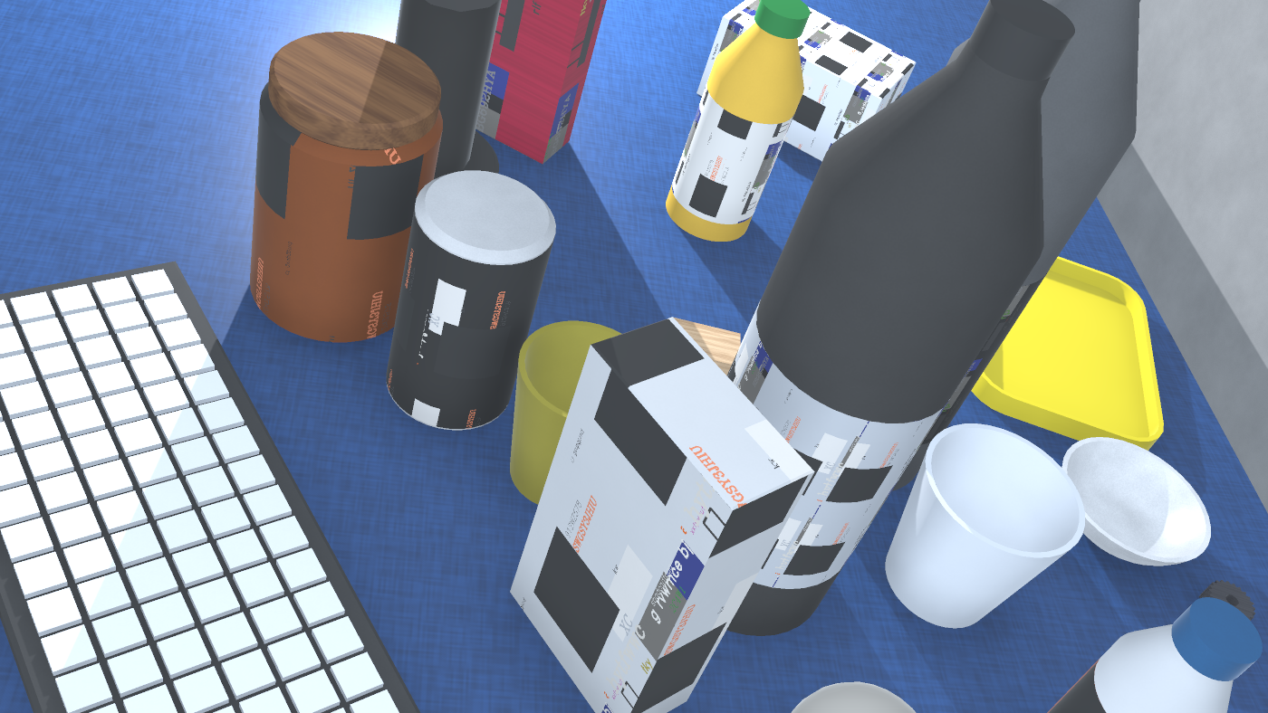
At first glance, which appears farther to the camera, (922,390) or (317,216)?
(317,216)

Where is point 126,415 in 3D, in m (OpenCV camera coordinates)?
(-0.233, 0.027, 0.560)

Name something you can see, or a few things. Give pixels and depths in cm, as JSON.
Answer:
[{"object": "tray", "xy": [1079, 360], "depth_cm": 80.3}, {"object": "box", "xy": [652, 519], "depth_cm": 45.5}]

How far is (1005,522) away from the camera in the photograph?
2.070 feet

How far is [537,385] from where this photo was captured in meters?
0.604

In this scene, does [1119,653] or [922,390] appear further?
[1119,653]

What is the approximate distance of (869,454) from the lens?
493 millimetres

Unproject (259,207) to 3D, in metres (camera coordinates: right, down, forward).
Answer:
(-0.185, -0.074, 0.605)

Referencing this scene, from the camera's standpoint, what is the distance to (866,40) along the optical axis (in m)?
0.909

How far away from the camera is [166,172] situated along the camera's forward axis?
0.709m

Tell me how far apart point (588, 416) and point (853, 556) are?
0.744 ft

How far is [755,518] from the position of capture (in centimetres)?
43.4

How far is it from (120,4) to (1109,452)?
0.694m

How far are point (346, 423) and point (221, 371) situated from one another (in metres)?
0.065

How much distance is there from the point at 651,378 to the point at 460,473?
19.0 cm

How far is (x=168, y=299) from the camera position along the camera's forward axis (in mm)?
617

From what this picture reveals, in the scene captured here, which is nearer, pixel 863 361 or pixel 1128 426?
pixel 863 361

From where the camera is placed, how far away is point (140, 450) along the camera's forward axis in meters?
0.550
